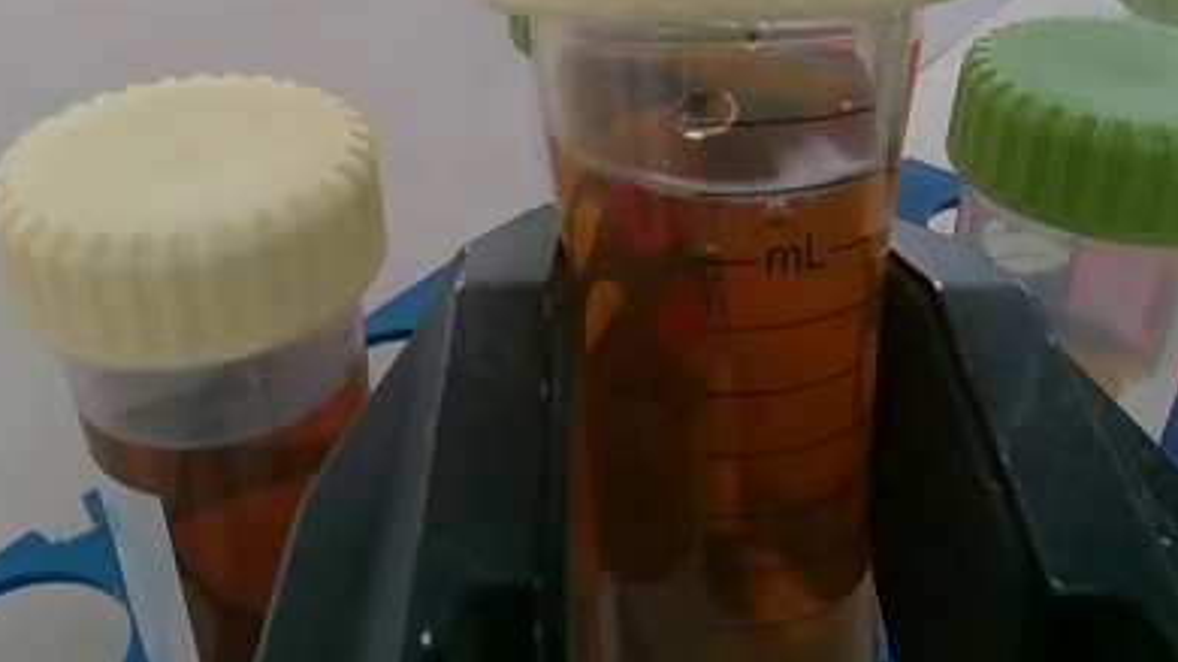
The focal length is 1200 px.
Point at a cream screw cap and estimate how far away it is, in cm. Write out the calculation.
Location: (182, 222)
Edges: (2, 255), (380, 191)
Size in pixels = √((380 - 2)² + (255 - 191)²) = 383 px
Physical size ≈ 3.7 cm
Depth = focal length · physical size / size in pixels = 1200 · 3.7 / 383 = 11.6 cm
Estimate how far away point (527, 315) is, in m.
0.076
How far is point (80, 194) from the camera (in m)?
0.116
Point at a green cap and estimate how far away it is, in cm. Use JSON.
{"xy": [1097, 125], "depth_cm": 13.2}
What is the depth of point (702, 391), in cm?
7.9
